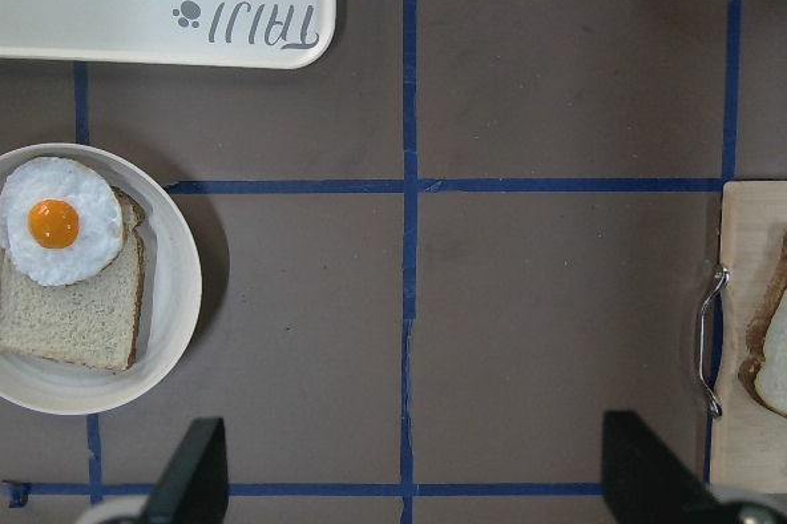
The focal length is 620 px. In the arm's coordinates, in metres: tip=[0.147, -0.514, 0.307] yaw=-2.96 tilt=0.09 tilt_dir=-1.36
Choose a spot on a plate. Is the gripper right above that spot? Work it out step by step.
Plate: at (35, 383)
Spot straight below the gripper: (383, 271)
Offset right in the image ≈ -0.261 m
Offset up in the image ≈ -0.076 m
Image right, in the arm's axes = (cos(yaw), sin(yaw)) = (cos(-2.96), sin(-2.96)) = (-0.984, -0.181)
Image up, in the arm's axes = (-sin(yaw), cos(yaw)) = (0.181, -0.984)
Move = offset right · image right + offset up · image up = -0.261 · (-0.984, -0.181) + (-0.076) · (0.181, -0.984) = (0.243, 0.122) m
New position = tip + move = (0.147, -0.514) + (0.243, 0.122) = (0.390, -0.392) m
Length of the move = √(0.243² + 0.122²) = 0.272 m
Lined up (within 0.02 m)? 0.272 ≥ 0.02, so no
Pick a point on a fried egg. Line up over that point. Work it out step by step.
Fried egg: at (59, 214)
Spot straight below the gripper: (383, 271)
Offset right in the image ≈ -0.227 m
Offset up in the image ≈ 0.050 m
Image right, in the arm's axes = (cos(yaw), sin(yaw)) = (cos(-2.96), sin(-2.96)) = (-0.984, -0.181)
Image up, in the arm's axes = (-sin(yaw), cos(yaw)) = (0.181, -0.984)
Move = offset right · image right + offset up · image up = -0.227 · (-0.984, -0.181) + 0.050 · (0.181, -0.984) = (0.232, -0.008) m
New position = tip + move = (0.147, -0.514) + (0.232, -0.008) = (0.379, -0.522) m
Length of the move = √(0.232² + (-0.008)²) = 0.232 m
Lined up before moving (within 0.02 m)? 0.232 ≥ 0.02, so no
